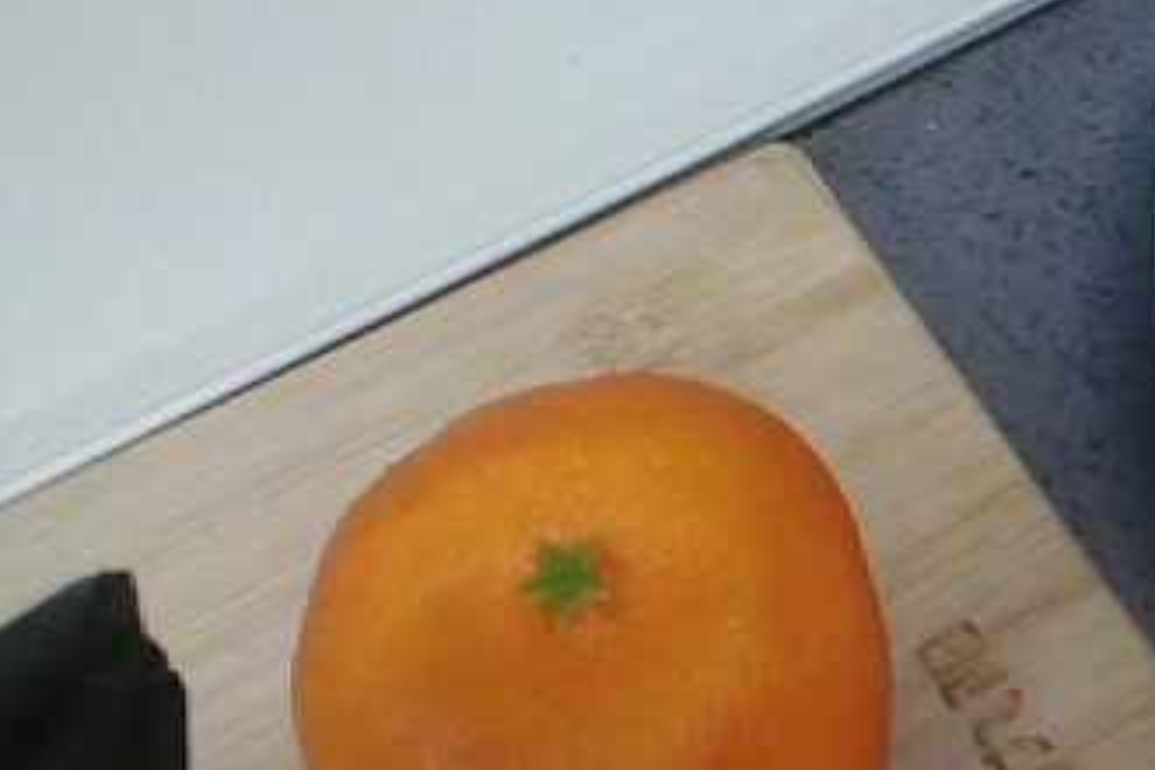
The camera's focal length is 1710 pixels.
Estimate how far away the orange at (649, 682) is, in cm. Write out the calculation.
Physical size ≈ 6.8 cm
Endpoints: (309, 767), (883, 624)
Apparent size = √((883 − 309)² + (767 − 624)²) = 592 px
Depth = focal length × physical size ÷ apparent size = 1710 × 6.8 ÷ 592 = 19.6 cm
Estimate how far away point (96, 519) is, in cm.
25.1
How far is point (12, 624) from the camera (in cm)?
10.0
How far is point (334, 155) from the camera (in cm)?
29.7
